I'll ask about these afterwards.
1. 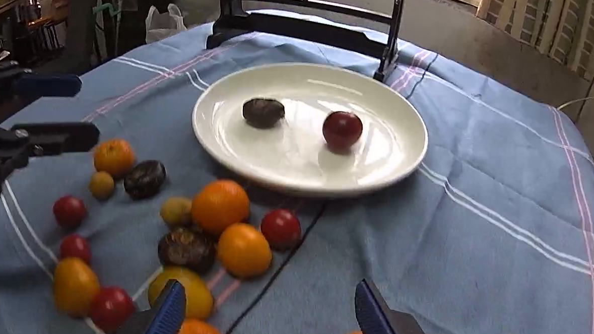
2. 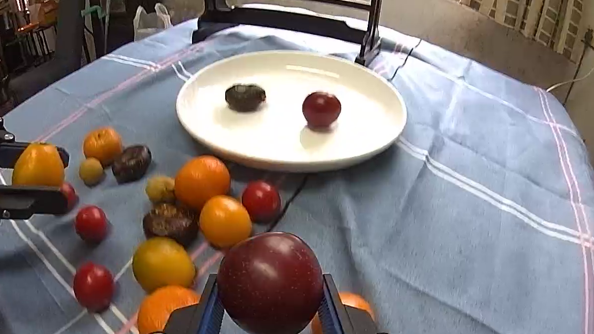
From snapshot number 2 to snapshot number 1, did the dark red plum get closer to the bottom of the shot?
no
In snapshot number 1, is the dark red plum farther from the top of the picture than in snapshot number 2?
no
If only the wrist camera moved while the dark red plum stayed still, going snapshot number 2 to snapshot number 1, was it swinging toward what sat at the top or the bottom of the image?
the bottom
